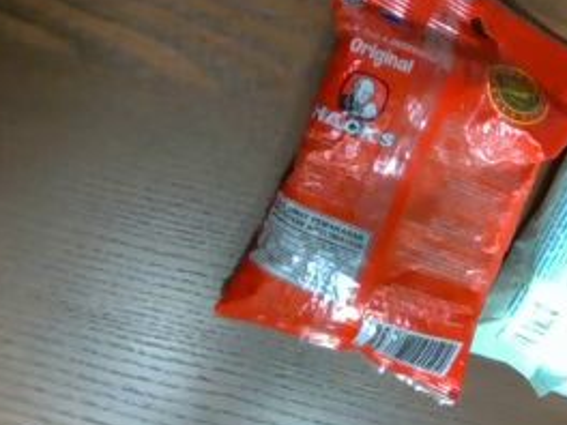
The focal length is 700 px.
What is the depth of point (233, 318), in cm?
28.8
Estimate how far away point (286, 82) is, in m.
0.29
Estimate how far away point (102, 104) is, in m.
0.28
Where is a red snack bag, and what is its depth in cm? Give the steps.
Position in the image: (456, 97)
Edges: (310, 123), (522, 205)
Size in the image = √((522 − 310)² + (205 − 123)²) = 227 px
True size ≈ 8.8 cm
Depth = focal length × true size / size in the image = 700 × 8.8 / 227 = 27.1 cm
